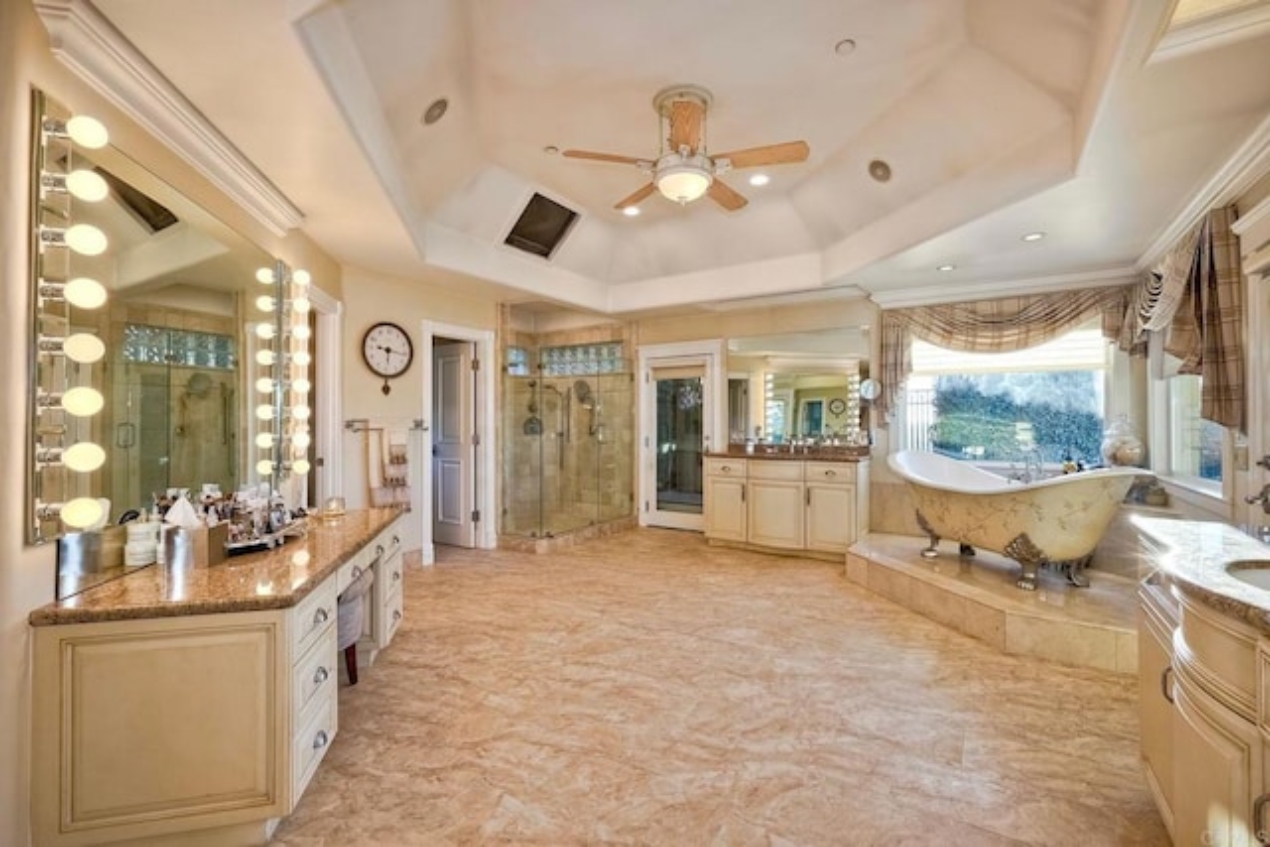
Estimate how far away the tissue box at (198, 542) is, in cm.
196.6
